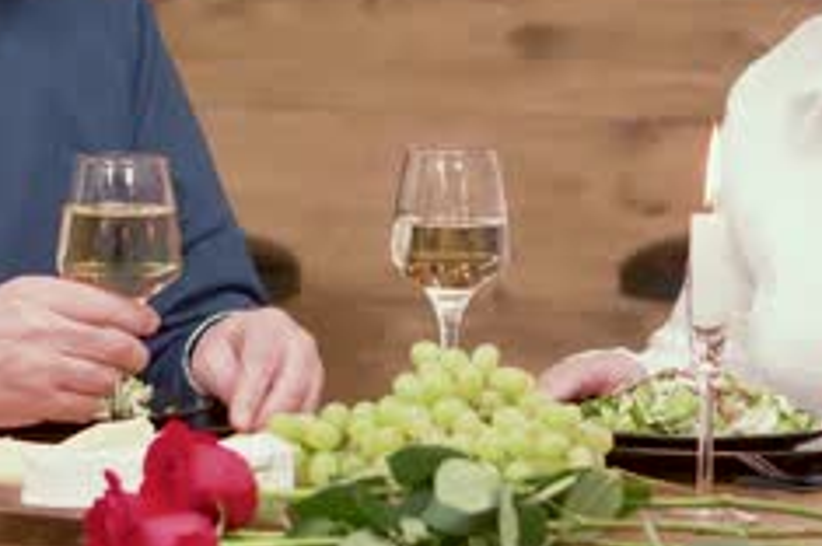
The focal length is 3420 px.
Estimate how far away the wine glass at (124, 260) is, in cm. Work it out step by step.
Opposite edges: (119, 151), (119, 419)
True span ≈ 17.4 cm
Apparent span = 419 - 151 = 268 px
Distance from the camera = focal length · true span / apparent span = 3420 · 17.4 / 268 = 222.0 cm
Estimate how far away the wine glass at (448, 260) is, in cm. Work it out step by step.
Opposite edges: (448, 146), (448, 349)
True span ≈ 14.1 cm
Apparent span = 349 - 146 = 203 px
Distance from the camera = focal length · true span / apparent span = 3420 · 14.1 / 203 = 237.5 cm
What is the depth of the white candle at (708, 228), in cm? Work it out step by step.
Opposite edges: (713, 126), (712, 331)
True span ≈ 13.1 cm
Apparent span = √((713 - 712)² + (331 - 126)²) = 205 px
Distance from the camera = focal length · true span / apparent span = 3420 · 13.1 / 205 = 218.5 cm
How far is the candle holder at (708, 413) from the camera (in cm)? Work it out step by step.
Opposite edges: (696, 327), (726, 523)
True span ≈ 12.9 cm
Apparent span = √((726 - 696)² + (523 - 327)²) = 198 px
Distance from the camera = focal length · true span / apparent span = 3420 · 12.9 / 198 = 222.8 cm
